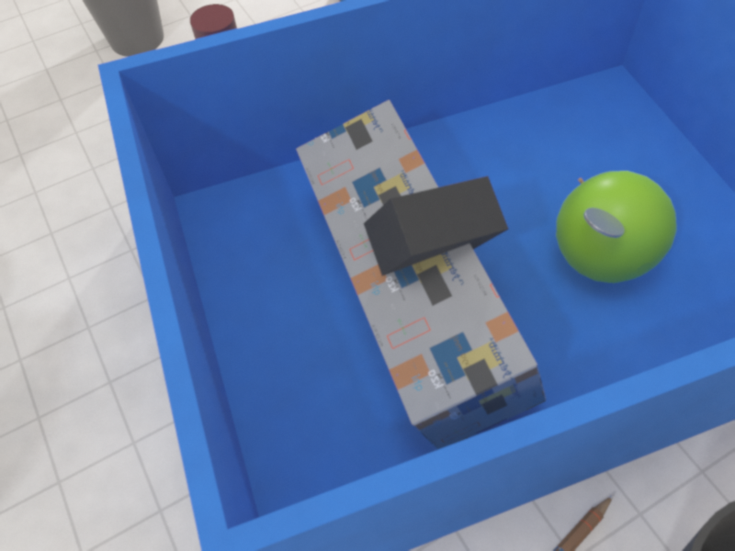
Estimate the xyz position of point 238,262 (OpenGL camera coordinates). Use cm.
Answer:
(-8.9, 0.9, -46.0)

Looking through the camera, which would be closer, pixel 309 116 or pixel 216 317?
pixel 216 317

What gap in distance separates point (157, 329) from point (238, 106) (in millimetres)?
203

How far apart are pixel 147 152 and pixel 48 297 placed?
0.427 feet

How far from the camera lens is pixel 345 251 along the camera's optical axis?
38.7cm

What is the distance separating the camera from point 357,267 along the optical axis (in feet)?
1.245

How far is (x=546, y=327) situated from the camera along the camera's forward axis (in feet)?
1.389

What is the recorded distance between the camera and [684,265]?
44.4cm

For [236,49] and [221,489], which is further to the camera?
[236,49]

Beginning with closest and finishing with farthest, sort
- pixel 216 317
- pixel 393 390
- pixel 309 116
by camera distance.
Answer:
pixel 393 390
pixel 216 317
pixel 309 116

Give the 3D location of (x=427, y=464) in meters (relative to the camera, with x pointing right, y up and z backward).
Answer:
(0.024, -0.074, -0.262)

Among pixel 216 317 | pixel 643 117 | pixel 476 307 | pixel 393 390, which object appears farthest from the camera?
pixel 643 117

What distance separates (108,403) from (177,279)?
0.370ft

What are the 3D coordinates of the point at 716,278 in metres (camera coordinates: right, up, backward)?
(0.229, -0.002, -0.438)

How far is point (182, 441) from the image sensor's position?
10.66 inches

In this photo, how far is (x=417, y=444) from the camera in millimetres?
385

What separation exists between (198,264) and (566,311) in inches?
9.79

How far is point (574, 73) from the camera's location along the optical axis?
0.540 meters

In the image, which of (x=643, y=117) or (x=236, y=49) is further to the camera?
(x=643, y=117)

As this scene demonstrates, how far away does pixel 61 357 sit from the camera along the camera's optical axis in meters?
0.429

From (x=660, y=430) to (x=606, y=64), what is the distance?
33.1 cm

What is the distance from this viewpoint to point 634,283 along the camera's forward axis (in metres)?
0.438

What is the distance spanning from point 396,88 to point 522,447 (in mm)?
304
